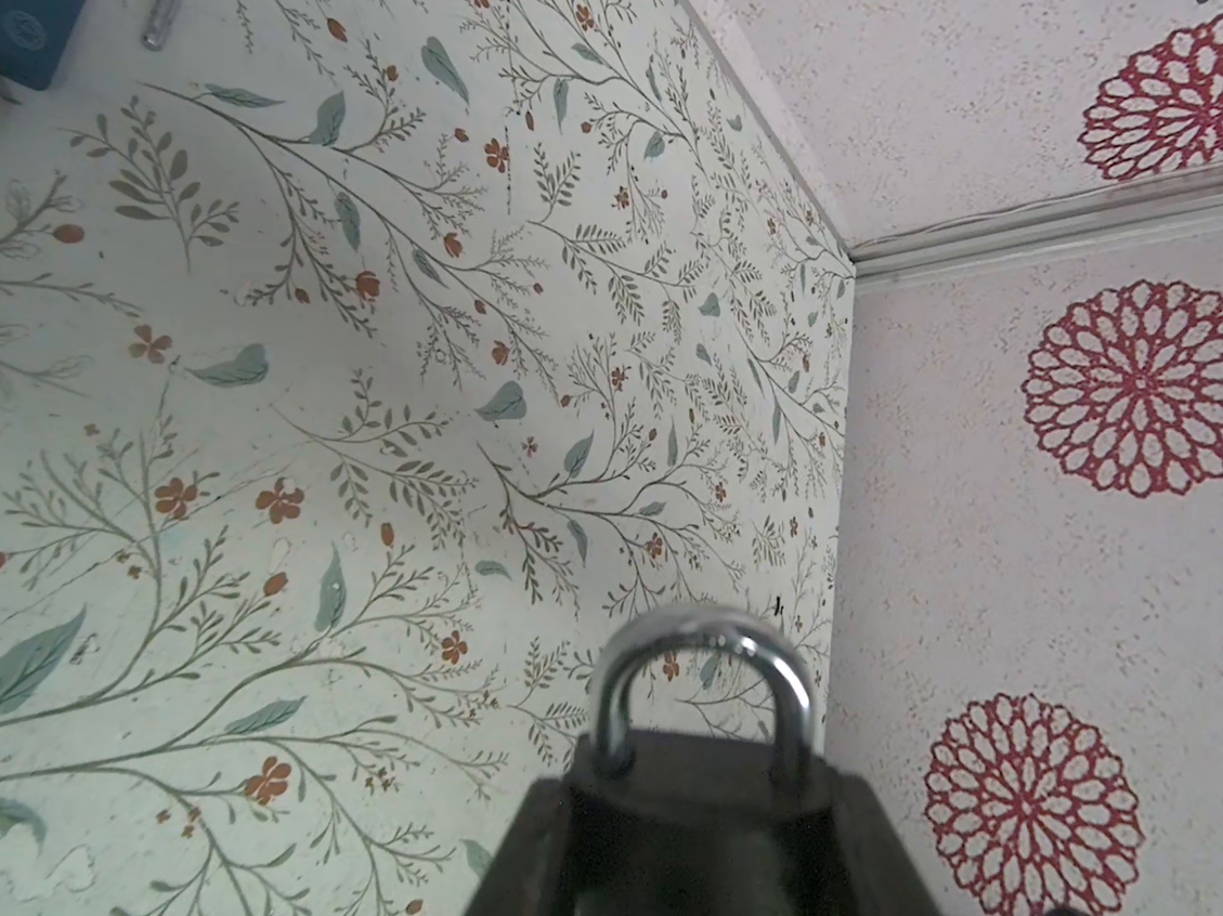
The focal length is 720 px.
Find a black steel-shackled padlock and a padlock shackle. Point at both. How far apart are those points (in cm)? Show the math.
Black steel-shackled padlock: at (705, 816), depth ≈ 8.0 cm
Padlock shackle: at (684, 627), depth ≈ 8.1 cm
Difference across the image ≈ 1.9 cm
Depth difference = 8.1 − 8.0 = 0.1 cm
Straight-line distance = √(difference across the image² + depth difference²) = √(1.9² + 0.1²) = 1.9 cm
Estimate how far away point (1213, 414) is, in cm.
64.0
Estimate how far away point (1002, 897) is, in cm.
60.5
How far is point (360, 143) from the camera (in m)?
0.325
